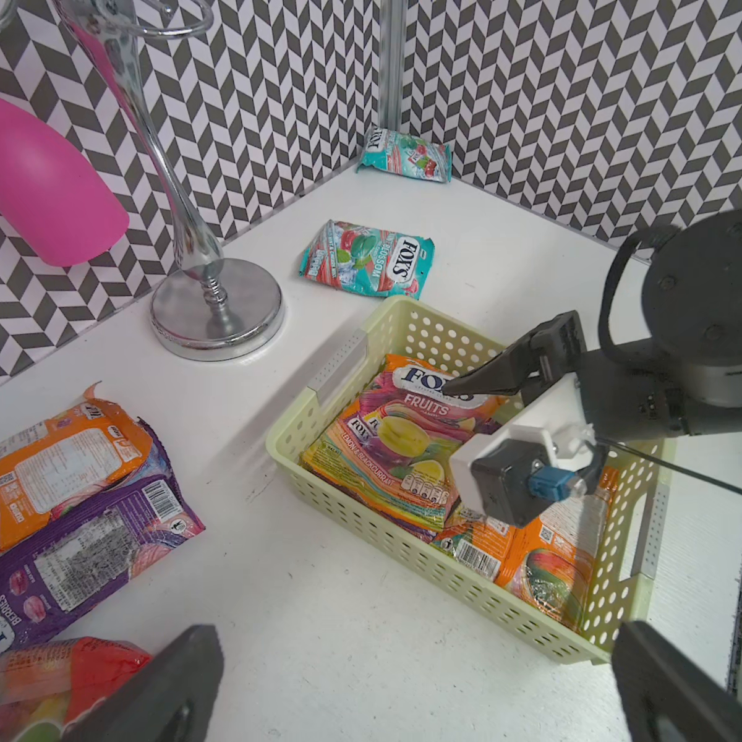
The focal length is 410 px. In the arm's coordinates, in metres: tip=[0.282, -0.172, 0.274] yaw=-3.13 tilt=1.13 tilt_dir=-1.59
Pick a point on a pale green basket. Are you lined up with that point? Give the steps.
Pale green basket: at (438, 568)
Spot straight below the gripper: (374, 703)
Offset right in the picture ≈ 0.046 m
Offset up in the picture ≈ 0.076 m
Picture right, in the arm's axes = (cos(yaw), sin(yaw)) = (cos(-3.13), sin(-3.13)) = (-1.000, -0.012)
Picture up, in the arm's axes = (-sin(yaw), cos(yaw)) = (0.012, -1.000)
Move = offset right · picture right + offset up · picture up = 0.046 · (-1.000, -0.012) + 0.076 · (0.012, -1.000) = (-0.045, -0.077) m
New position = tip + move = (0.282, -0.172) + (-0.045, -0.077) = (0.237, -0.249) m
Length of the move = √((-0.045)² + (-0.077)²) = 0.089 m
Lined up (within 0.02 m)? 0.089 ≥ 0.02, so no
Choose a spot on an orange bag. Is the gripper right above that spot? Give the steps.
Orange bag: at (538, 566)
Spot straight below the gripper: (374, 703)
Offset right in the picture ≈ 0.132 m
Offset up in the picture ≈ 0.085 m
Picture right, in the arm's axes = (cos(yaw), sin(yaw)) = (cos(-3.13), sin(-3.13)) = (-1.000, -0.012)
Picture up, in the arm's axes = (-sin(yaw), cos(yaw)) = (0.012, -1.000)
Move = offset right · picture right + offset up · picture up = 0.132 · (-1.000, -0.012) + 0.085 · (0.012, -1.000) = (-0.131, -0.087) m
New position = tip + move = (0.282, -0.172) + (-0.131, -0.087) = (0.151, -0.259) m
Length of the move = √((-0.131)² + (-0.087)²) = 0.157 m
Lined up (within 0.02 m)? 0.157 ≥ 0.02, so no
